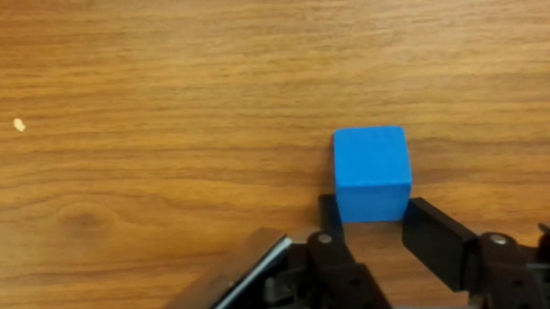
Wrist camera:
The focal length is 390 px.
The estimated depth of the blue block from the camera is 6.1 in.
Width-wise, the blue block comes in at 1.2 in.
